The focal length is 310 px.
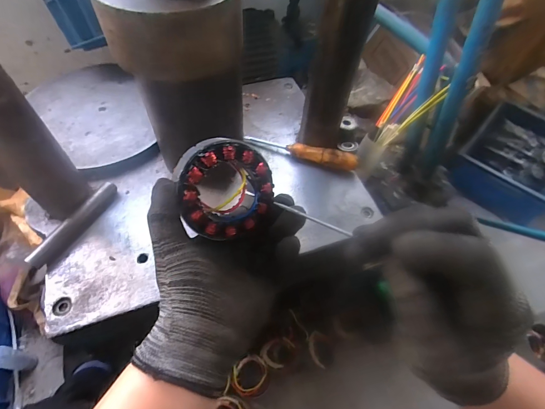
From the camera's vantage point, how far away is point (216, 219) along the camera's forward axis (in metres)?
0.27

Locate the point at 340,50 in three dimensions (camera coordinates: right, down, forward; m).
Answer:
(0.084, -0.190, 0.384)

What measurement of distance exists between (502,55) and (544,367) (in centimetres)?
80.2

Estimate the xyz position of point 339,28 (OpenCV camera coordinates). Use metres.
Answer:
(0.078, -0.205, 0.361)

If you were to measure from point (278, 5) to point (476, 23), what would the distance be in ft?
1.67

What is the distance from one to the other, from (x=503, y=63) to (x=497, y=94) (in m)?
0.12

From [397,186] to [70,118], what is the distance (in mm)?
589

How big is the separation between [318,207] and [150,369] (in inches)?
12.58

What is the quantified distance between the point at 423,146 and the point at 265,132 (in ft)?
0.92

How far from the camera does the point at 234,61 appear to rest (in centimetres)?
35.1

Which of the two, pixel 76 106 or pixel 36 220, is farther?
pixel 76 106

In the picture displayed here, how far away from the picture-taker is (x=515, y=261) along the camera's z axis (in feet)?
3.01

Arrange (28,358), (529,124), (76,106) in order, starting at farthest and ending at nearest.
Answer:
1. (529,124)
2. (28,358)
3. (76,106)

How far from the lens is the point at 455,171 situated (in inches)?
41.31

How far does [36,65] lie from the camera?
0.78m

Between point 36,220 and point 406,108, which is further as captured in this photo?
point 406,108

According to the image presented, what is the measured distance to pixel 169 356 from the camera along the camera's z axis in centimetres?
21.8

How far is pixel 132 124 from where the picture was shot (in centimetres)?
50.5

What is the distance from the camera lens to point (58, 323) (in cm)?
35.7

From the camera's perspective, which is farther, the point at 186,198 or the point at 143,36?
the point at 143,36

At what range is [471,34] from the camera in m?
0.39

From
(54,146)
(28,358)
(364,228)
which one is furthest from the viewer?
(28,358)

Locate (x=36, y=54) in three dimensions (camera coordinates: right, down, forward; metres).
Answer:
(-0.579, -0.369, 0.761)
